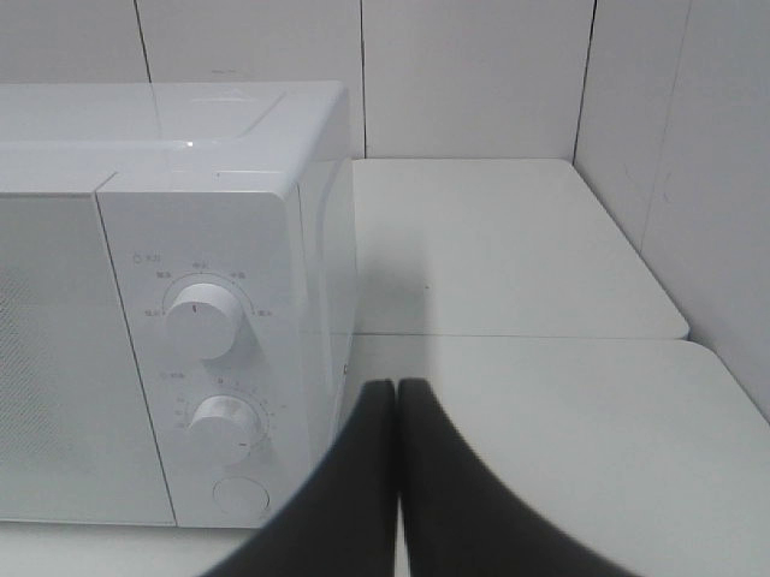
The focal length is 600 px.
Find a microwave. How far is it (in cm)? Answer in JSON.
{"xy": [177, 228], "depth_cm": 29.4}
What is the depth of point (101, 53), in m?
0.914
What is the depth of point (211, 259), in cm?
30.2
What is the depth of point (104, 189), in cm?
28.8
